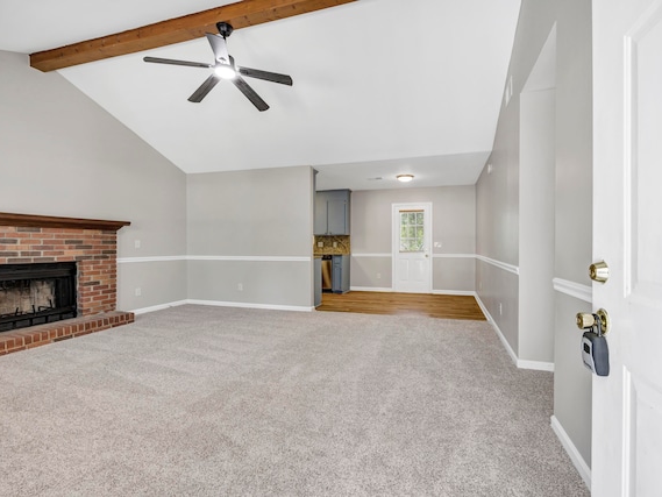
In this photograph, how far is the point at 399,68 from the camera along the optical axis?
316 cm

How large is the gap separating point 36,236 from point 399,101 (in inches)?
174

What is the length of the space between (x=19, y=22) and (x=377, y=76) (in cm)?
333

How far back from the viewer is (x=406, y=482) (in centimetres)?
135

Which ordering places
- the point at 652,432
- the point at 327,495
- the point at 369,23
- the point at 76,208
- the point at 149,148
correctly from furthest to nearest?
1. the point at 149,148
2. the point at 76,208
3. the point at 369,23
4. the point at 327,495
5. the point at 652,432

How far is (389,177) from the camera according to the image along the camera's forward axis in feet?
19.3

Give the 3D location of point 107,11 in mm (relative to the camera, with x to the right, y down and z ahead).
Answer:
(-1922, -2050, 2795)

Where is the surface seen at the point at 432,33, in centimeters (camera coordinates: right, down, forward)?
(91, -192, 277)

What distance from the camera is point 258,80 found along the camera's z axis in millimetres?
3513

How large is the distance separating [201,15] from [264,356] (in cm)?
312

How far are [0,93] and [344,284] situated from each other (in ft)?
19.1

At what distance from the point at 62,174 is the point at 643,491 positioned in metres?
5.28

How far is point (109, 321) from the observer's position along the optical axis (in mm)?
4029

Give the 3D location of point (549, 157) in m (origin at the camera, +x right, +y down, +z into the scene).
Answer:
(1.66, -0.69, 2.31)

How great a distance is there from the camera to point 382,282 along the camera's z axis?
23.7 feet

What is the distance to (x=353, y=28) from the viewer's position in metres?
2.84

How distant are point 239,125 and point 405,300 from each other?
411 cm

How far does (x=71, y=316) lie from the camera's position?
407cm

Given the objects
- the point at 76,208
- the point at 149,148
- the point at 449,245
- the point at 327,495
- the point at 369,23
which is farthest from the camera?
the point at 449,245

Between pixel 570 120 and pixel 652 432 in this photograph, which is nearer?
pixel 652 432

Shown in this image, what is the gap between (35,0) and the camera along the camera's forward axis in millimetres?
2624

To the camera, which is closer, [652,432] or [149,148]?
[652,432]

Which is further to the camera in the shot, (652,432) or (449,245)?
(449,245)
